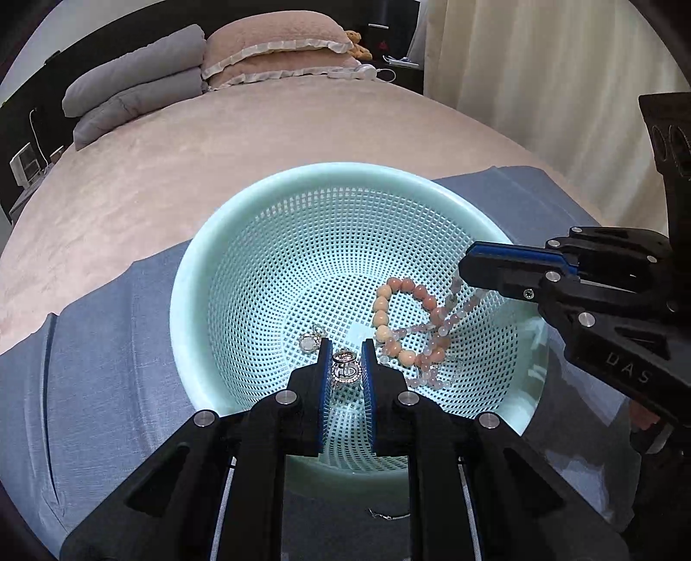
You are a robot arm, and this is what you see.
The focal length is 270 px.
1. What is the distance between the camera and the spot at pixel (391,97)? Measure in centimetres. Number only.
65.1
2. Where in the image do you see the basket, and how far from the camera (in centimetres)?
(225,259), 14.4 centimetres
